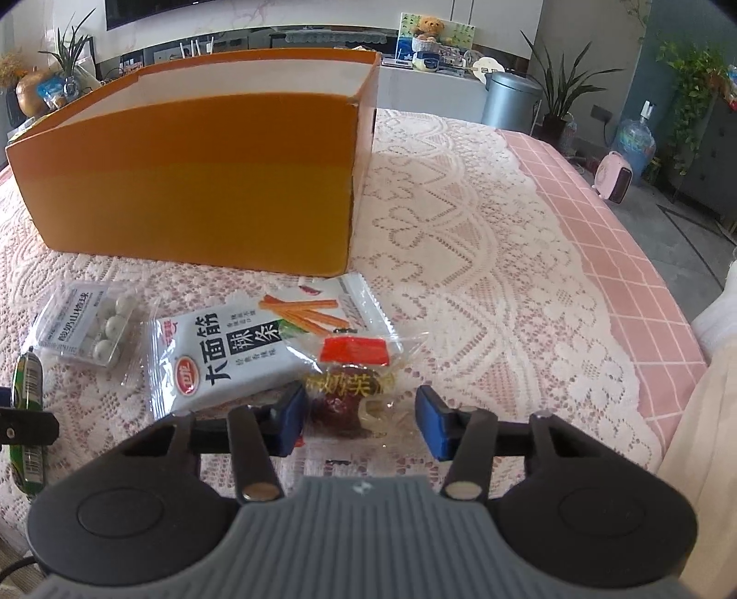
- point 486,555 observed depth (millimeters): 39
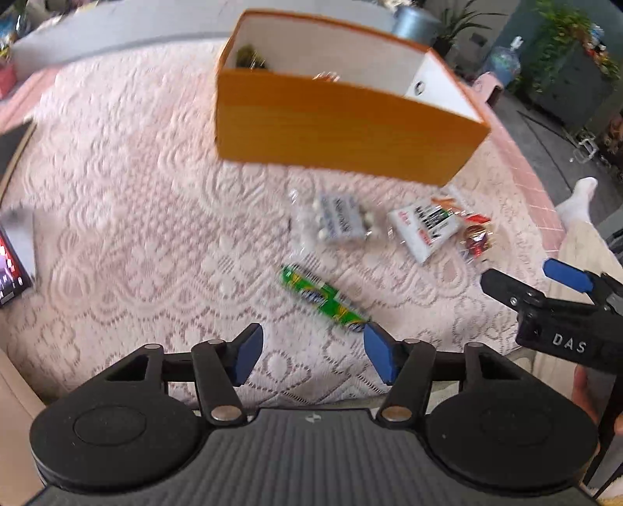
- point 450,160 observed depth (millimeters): 310
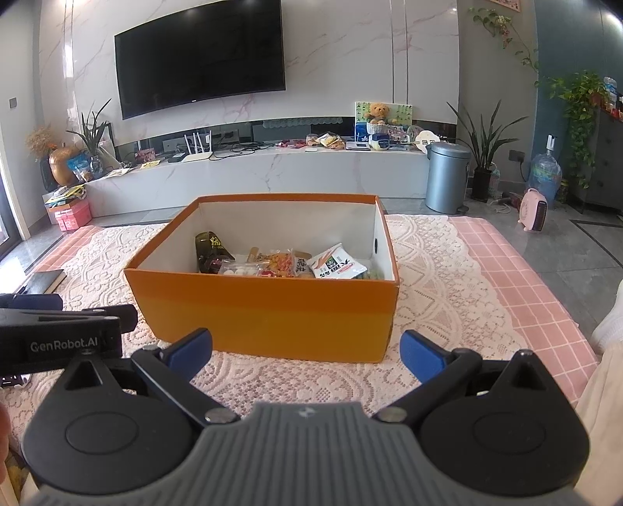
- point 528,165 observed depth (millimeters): 1829
